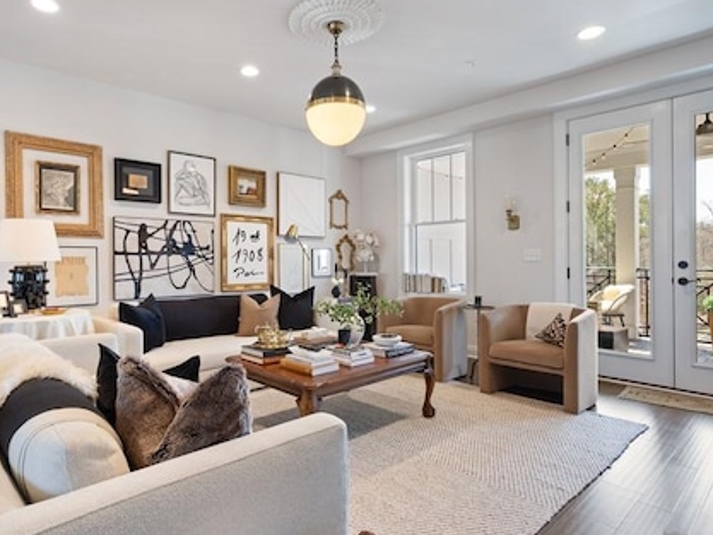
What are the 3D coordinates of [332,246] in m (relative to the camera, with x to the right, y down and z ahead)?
(-0.35, -0.27, 5.73)

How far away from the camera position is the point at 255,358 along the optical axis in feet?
9.65

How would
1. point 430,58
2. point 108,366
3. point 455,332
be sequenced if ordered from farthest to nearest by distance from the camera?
point 455,332 → point 430,58 → point 108,366

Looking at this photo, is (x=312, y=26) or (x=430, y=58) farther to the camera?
(x=430, y=58)

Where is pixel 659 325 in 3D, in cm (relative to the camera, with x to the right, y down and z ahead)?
(247, 48, 404)

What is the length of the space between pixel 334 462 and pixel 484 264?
4.15m

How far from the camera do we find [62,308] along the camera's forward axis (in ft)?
10.0

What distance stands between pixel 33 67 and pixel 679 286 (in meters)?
5.48

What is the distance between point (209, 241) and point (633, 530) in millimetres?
3761

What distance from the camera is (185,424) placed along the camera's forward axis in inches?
39.9

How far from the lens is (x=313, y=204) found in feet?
17.7

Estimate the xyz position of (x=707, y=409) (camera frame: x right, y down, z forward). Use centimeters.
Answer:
(249, 102, 357)

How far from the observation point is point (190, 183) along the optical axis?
4.17 m

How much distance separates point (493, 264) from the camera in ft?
16.4

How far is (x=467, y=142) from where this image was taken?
17.0 feet

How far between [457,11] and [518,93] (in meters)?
1.81

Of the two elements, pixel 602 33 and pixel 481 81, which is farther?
pixel 481 81

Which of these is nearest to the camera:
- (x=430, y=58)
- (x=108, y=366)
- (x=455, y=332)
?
(x=108, y=366)

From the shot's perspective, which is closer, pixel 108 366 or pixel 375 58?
pixel 108 366

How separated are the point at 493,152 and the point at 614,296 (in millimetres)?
1834

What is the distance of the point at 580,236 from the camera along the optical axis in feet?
14.6

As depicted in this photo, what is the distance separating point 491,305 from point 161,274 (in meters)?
3.45

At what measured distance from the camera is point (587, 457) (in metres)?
2.66
